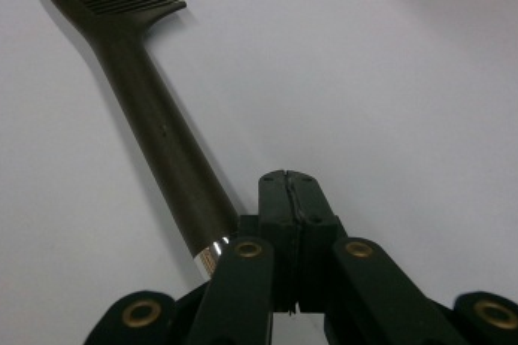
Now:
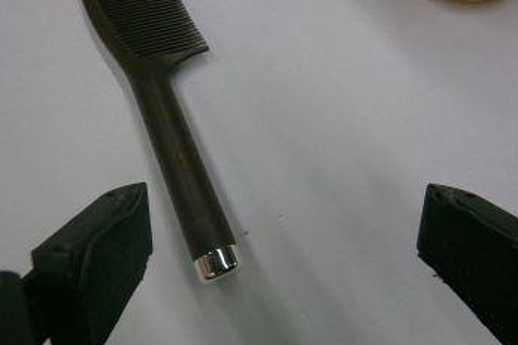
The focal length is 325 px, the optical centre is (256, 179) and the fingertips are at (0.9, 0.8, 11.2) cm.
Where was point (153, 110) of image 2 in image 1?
[120, 75]
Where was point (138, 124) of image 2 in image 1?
[105, 95]
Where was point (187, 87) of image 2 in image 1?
[164, 53]
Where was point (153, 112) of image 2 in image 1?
[120, 78]
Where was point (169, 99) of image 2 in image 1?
[143, 62]
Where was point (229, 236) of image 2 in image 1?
[235, 223]
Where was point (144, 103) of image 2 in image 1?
[109, 68]
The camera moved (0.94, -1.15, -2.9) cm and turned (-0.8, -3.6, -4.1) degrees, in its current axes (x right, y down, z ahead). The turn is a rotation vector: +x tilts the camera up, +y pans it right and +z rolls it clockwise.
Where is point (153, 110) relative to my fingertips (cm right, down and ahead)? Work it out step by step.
In image 1: (120, 75)
Lens distortion: small
Corrected for the turn = (120, 75) rotated by (0.8, 3.6, 4.1) degrees = (151, 64)
Parallax in y = 64 - 110 = -46 px
Pixels from centre = 64 - 179 = -115 px
Depth = (focal length × move down - pixels from centre × move ahead) / parallax = (325 × (-1.15) - (-115) × (-2.9)) / (-46) = (-373.75 - 333.5) / (-46) = -707.25 / (-46) = 15.4 cm
Right of the camera = (x - centre x) × depth / focal length = (153 - 256) × 15.4 / 325 = -4.9 cm
Down from the camera = (y - centre y) × depth / focal length = (110 - 179) × 15.4 / 325 = -3.3 cm
From the fingertips = (right, down, depth) - fingertips = (-4.9, -3.3, 15.4) - (0.9, 0.8, 11.2) = (-5.8, -4.1, 4.2) cm
Between the fingers? no
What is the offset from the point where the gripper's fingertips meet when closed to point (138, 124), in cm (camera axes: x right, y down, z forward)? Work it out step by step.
In image 1: (105, 95)
Lens distortion: small
Corrected for the turn = (105, 95) rotated by (0.8, 3.6, 4.1) degrees = (135, 83)
Parallax in y = 83 - 124 = -41 px
Pixels from centre = 83 - 179 = -96 px
Depth = (focal length × move down - pixels from centre × move ahead) / parallax = (325 × (-1.15) - (-96) × (-2.9)) / (-41) = (-373.75 - 278.4) / (-41) = -652.15 / (-41) = 15.9 cm
Right of the camera = (x - centre x) × depth / focal length = (138 - 256) × 15.9 / 325 = -5.8 cm
Down from the camera = (y - centre y) × depth / focal length = (124 - 179) × 15.9 / 325 = -2.7 cm
From the fingertips = (right, down, depth) - fingertips = (-5.8, -2.7, 15.9) - (0.9, 0.8, 11.2) = (-6.7, -3.5, 4.7) cm
Between the fingers? no
